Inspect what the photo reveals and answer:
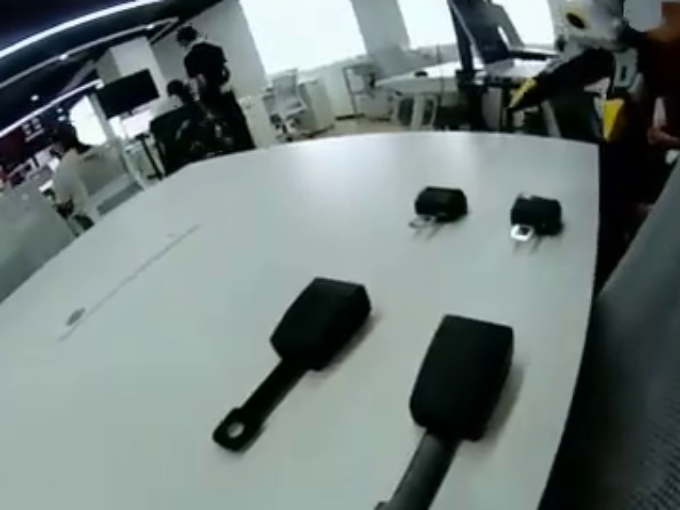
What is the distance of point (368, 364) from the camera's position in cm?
27.8

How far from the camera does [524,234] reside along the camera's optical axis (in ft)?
1.234

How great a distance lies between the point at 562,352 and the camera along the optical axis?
0.245 m

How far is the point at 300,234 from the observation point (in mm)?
484

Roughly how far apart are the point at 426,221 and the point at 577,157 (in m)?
0.324

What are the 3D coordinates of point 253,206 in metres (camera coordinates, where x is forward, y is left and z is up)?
(0.620, 0.134, 0.080)

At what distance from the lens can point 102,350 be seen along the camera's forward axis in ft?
1.271

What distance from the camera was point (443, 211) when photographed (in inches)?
16.71

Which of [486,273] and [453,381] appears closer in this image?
[453,381]

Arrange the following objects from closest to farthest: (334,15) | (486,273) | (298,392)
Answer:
(298,392) < (486,273) < (334,15)

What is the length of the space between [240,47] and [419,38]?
228.2 centimetres

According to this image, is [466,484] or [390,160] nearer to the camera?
[466,484]

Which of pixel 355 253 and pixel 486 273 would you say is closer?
pixel 486 273

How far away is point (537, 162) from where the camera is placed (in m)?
0.536

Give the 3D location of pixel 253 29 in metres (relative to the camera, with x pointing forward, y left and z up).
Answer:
(4.418, 0.967, 2.944)

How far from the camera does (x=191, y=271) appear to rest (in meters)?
0.483

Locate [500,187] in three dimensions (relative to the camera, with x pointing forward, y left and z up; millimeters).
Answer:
(482, -203, 96)

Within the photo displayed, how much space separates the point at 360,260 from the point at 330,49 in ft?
14.728

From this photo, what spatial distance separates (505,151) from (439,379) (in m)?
0.494

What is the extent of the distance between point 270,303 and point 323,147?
52.7cm

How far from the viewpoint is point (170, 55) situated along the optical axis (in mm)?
4804

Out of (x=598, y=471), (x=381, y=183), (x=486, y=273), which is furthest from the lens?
(x=381, y=183)

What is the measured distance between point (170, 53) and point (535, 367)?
19.584ft
